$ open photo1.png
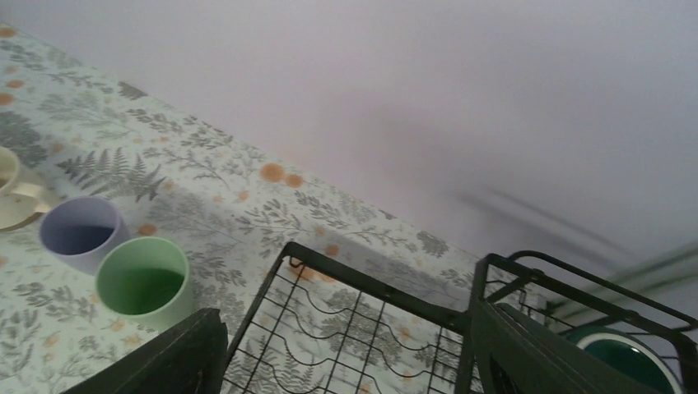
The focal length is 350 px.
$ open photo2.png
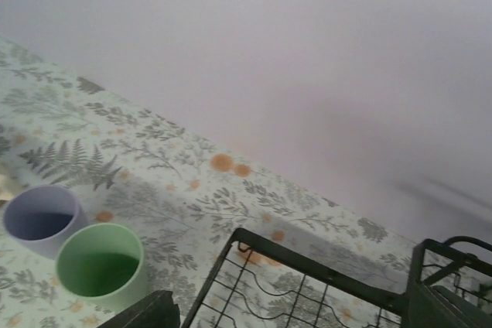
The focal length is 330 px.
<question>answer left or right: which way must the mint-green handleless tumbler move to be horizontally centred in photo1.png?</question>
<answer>Right</answer>
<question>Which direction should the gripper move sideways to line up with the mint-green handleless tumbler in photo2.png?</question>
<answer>Left</answer>
